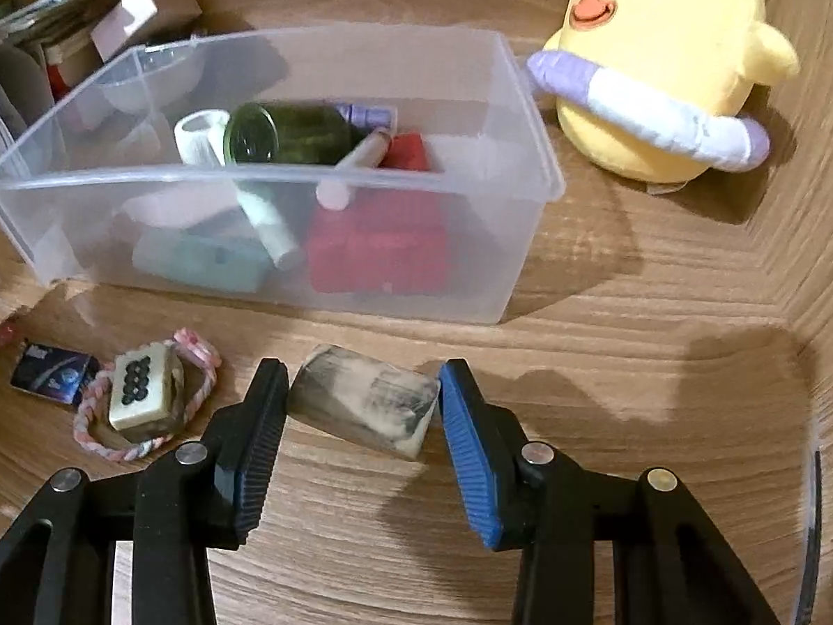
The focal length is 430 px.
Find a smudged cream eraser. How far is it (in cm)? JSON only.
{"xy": [363, 400], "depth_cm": 11.4}
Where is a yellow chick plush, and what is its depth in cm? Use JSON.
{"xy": [667, 39], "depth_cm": 14.6}
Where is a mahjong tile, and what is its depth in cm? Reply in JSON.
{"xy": [146, 388], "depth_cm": 13.9}
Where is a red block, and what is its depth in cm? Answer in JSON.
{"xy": [382, 238], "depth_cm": 14.3}
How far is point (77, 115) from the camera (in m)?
0.213
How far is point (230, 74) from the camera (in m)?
0.263
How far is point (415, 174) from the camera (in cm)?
12.4
